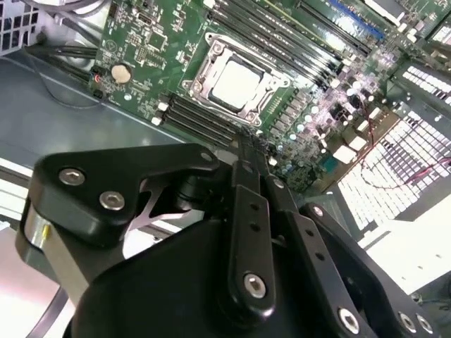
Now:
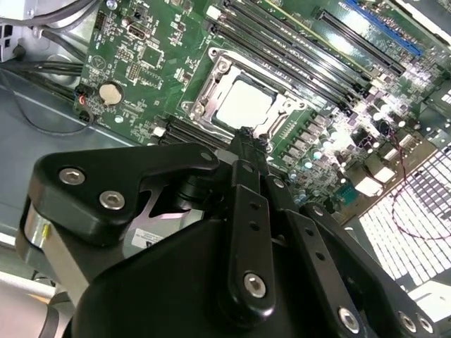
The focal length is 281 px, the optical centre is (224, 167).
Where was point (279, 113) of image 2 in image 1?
[266, 90]
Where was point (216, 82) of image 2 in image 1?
[212, 62]
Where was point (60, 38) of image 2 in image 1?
[77, 25]
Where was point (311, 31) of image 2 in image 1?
[290, 17]
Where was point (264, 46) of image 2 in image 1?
[252, 31]
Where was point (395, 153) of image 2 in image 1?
[367, 124]
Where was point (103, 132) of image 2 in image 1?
[113, 108]
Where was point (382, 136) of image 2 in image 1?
[356, 111]
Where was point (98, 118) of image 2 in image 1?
[109, 96]
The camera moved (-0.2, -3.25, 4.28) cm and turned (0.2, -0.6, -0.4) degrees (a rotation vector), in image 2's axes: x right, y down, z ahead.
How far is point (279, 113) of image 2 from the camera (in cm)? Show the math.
Same point in image 1: (266, 90)
Lens distortion: small
Corrected for the turn = (266, 90) rotated by (-0.2, 0.6, 0.4) degrees = (270, 91)
Disparity in y = 91 − 113 = -22 px
Pixels from centre = 91 − 167 = -76 px
Depth = (focal length × move down − pixels from centre × move ahead) / disparity = (281 × (-3.25) − (-76) × 4.28) / (-22) = (-913.25 − (-325.28)) / (-22) = -587.97 / (-22) = 26.7 cm
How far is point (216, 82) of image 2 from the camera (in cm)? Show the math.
Same point in image 1: (212, 62)
Lens distortion: small
Corrected for the turn = (212, 62) rotated by (-0.2, 0.6, 0.4) degrees = (216, 63)
Disparity in y = 63 − 82 = -19 px
Pixels from centre = 63 − 167 = -104 px
Depth = (focal length × move down − pixels from centre × move ahead) / disparity = (281 × (-3.25) − (-104) × 4.28) / (-19) = (-913.25 − (-445.12)) / (-19) = -468.13 / (-19) = 24.6 cm
